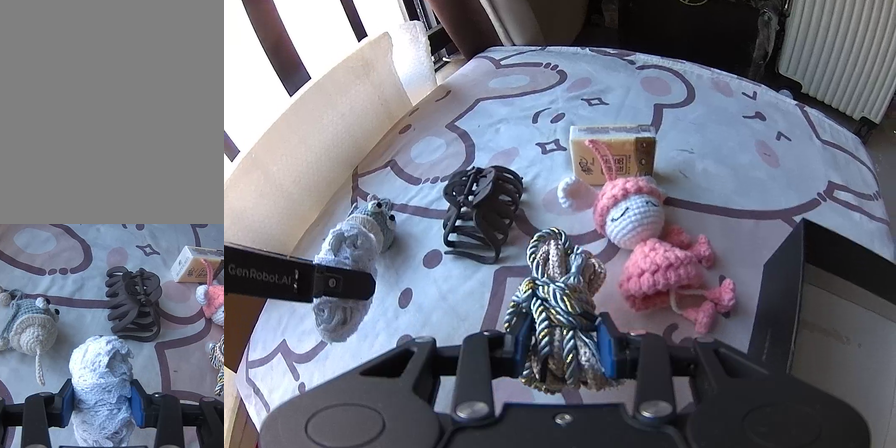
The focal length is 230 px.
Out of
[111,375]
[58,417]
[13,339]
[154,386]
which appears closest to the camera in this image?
[58,417]

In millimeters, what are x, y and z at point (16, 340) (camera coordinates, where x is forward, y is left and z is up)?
(194, 87, -5)

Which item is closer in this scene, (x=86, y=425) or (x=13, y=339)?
(x=86, y=425)

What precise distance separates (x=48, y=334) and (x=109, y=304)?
0.08 meters

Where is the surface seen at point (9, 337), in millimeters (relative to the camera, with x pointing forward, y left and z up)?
(194, 94, -2)

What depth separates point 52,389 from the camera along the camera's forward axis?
0.22m

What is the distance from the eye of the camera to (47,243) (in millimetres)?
288

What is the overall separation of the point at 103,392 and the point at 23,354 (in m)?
0.14

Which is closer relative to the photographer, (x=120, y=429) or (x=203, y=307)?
(x=120, y=429)

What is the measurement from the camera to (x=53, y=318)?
0.22m

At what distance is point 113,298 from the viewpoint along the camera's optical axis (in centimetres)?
27.6

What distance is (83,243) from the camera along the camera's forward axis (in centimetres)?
30.0

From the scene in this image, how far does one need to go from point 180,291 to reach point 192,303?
24 mm

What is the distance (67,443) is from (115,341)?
137 mm

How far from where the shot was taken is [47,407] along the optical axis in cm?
10.0

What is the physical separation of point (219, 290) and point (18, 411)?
0.28 metres

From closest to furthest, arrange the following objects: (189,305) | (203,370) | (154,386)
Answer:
(154,386)
(203,370)
(189,305)

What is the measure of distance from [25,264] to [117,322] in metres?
0.14

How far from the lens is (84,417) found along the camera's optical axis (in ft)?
0.42

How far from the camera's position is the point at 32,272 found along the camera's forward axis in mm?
268

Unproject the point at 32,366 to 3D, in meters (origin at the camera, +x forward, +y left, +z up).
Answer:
(0.227, 0.084, -0.033)

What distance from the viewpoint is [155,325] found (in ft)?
0.89

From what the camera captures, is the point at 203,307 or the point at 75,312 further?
the point at 203,307
